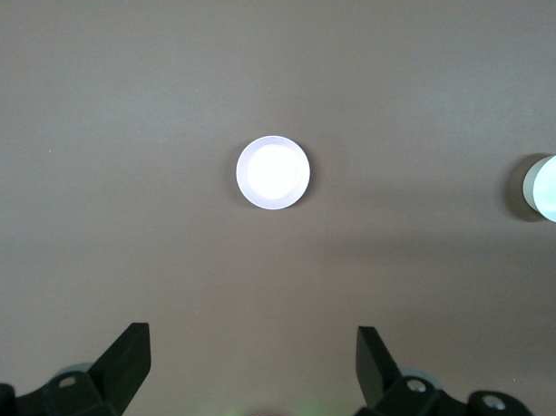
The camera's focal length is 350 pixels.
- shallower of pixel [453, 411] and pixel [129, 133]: pixel [453, 411]
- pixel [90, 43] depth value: 0.587 metres
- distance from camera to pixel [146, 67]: 0.591 metres
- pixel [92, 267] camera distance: 0.651 metres
